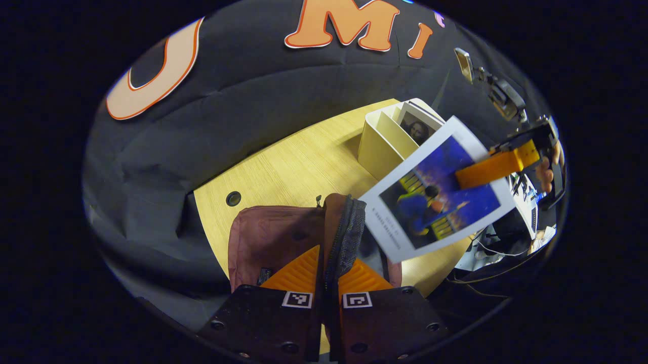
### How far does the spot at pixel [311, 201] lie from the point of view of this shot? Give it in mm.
466 millimeters

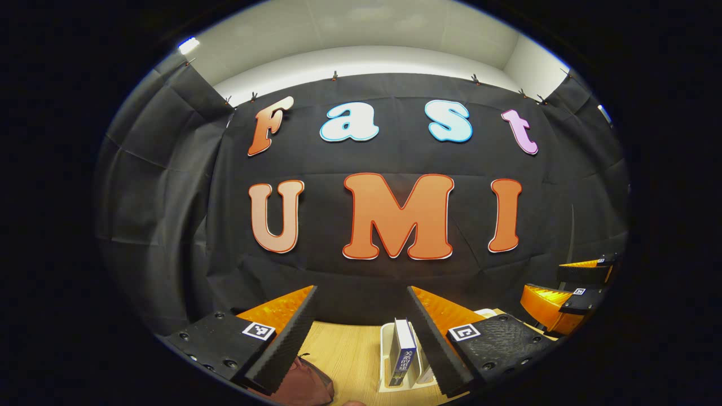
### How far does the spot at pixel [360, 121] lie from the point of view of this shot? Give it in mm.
640 millimeters

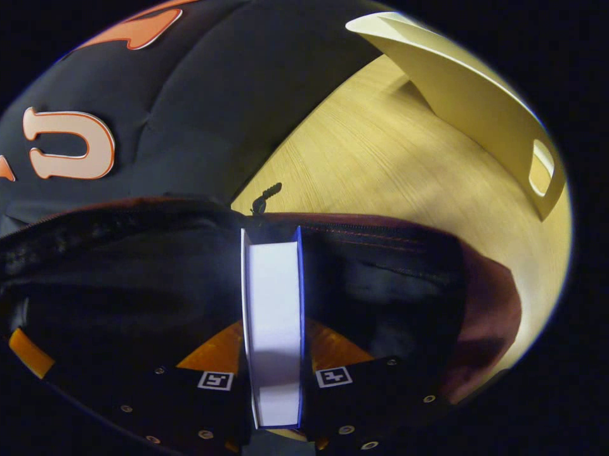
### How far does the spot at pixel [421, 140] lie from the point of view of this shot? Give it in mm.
223 millimeters

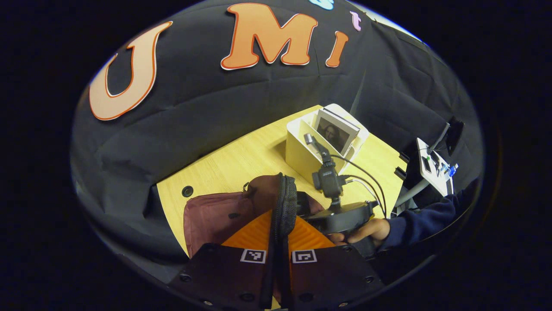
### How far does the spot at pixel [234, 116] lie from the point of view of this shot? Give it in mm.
495 millimeters

